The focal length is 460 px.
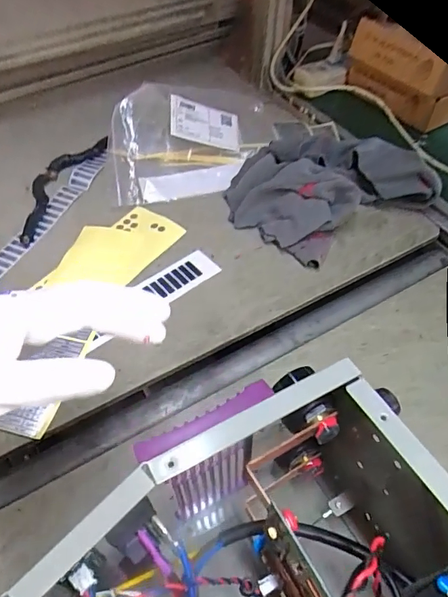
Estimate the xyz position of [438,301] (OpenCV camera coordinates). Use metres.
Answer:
(0.249, 0.004, 0.528)

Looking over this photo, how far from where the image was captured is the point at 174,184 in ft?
2.155

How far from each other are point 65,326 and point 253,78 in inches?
29.67

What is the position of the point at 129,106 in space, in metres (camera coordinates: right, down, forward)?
(-0.129, -0.262, 0.629)

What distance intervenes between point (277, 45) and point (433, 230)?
18.07 inches

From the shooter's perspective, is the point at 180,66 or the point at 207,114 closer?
the point at 207,114

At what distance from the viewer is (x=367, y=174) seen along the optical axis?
1.984ft

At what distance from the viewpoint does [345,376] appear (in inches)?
11.27

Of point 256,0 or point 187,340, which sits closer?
point 187,340

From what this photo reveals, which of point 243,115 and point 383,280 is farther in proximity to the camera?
point 243,115

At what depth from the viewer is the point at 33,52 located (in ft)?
2.324

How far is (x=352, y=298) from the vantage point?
54.7cm

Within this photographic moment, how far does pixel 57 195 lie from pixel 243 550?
1.640ft

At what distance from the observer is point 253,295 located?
1.730 ft

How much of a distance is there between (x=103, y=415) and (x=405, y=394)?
298 mm

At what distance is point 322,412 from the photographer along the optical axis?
0.987 feet

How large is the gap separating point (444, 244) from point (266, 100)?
0.449 metres

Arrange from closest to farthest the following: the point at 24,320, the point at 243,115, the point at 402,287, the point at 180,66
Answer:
the point at 24,320 → the point at 402,287 → the point at 243,115 → the point at 180,66

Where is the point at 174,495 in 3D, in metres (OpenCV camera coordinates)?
(-0.034, 0.137, 0.312)

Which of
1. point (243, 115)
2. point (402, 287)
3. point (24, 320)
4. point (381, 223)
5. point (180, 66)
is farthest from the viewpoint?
point (180, 66)

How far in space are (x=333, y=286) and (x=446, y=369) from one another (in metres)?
0.151

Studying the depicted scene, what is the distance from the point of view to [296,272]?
551 millimetres

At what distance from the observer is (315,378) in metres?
0.287
